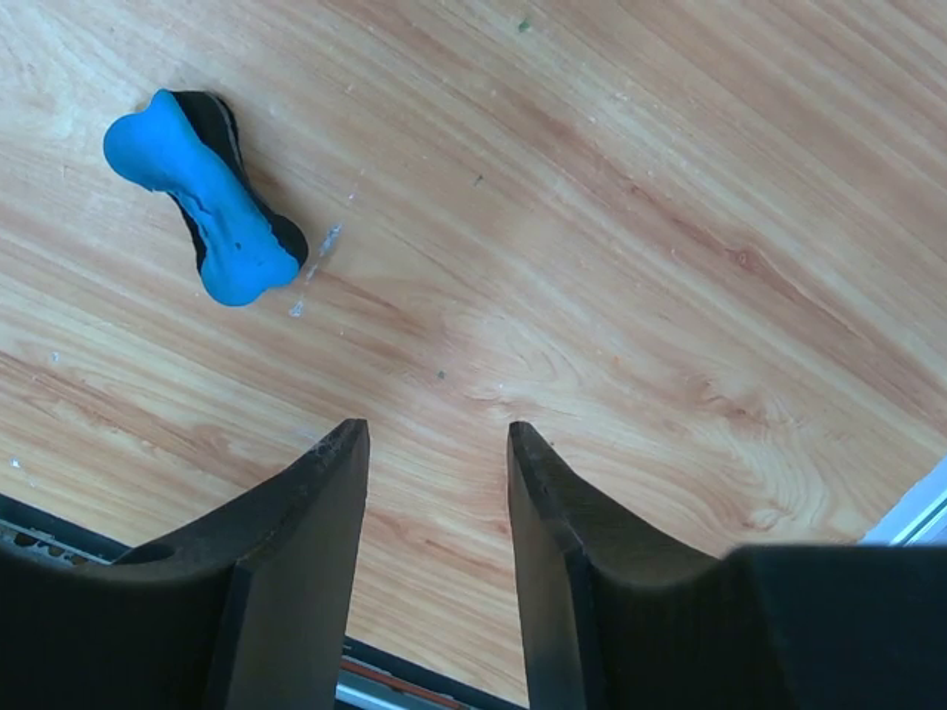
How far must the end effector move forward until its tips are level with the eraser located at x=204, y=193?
about 9.7 centimeters

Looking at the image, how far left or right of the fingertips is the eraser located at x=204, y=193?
left by 8.2 centimeters

